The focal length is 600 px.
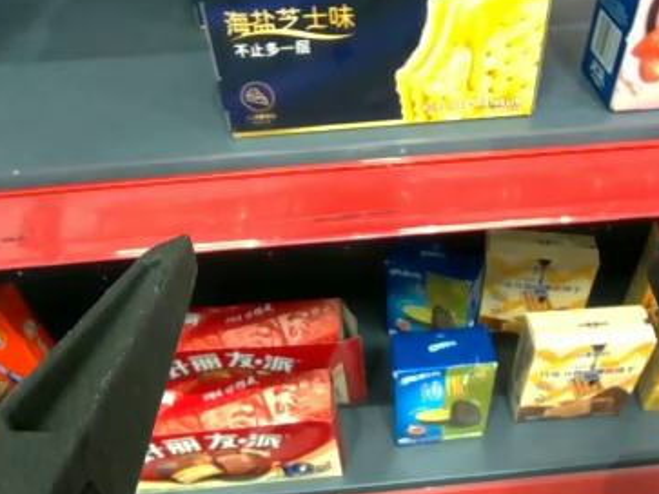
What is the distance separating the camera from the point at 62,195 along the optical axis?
279 millimetres

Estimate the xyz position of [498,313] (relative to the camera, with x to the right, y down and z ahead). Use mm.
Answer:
(172, 68, 587)

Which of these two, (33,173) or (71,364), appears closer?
(71,364)

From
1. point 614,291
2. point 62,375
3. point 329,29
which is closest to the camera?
point 62,375

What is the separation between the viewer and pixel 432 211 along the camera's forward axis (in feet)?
0.91

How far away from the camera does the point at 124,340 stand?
94mm

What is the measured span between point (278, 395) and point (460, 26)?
13.46 inches

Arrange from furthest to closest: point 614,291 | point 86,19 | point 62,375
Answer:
point 614,291 → point 86,19 → point 62,375

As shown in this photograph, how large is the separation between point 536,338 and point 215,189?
0.33 meters

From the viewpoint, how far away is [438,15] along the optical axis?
0.25 m

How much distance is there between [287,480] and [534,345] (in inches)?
10.10

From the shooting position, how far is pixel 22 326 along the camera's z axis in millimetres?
586

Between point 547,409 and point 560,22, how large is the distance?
36.8cm

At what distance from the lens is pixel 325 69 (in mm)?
265

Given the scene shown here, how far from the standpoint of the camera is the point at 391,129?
0.28m

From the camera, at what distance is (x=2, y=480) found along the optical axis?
71mm

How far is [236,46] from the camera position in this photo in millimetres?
258

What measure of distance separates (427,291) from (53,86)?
1.220 ft

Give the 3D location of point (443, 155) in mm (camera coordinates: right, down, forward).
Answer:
(53, -42, 273)

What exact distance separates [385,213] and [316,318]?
0.28 metres

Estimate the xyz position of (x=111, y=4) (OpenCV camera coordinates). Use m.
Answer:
(-0.146, -0.164, 0.423)

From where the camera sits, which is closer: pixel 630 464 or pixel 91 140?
pixel 91 140

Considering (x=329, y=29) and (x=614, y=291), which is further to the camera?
(x=614, y=291)
